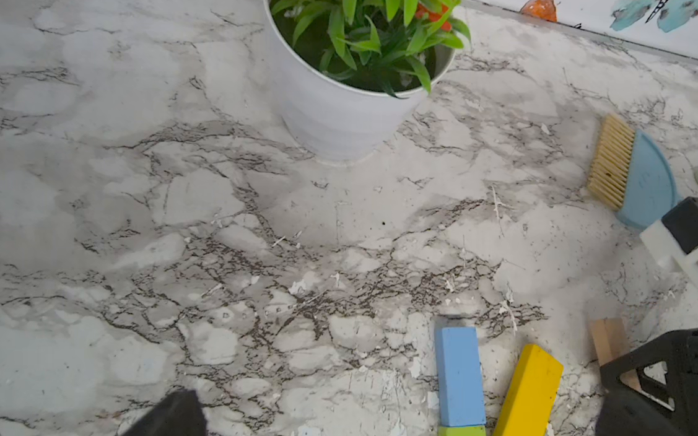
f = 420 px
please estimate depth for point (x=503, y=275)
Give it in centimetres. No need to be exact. 35 cm
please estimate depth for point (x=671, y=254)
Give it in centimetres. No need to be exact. 26 cm
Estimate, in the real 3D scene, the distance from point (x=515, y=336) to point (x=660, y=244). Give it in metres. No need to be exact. 0.13 m
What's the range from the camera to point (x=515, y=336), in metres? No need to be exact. 0.33 m
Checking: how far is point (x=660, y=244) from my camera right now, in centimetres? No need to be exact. 27 cm
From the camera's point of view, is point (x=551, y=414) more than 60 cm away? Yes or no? no
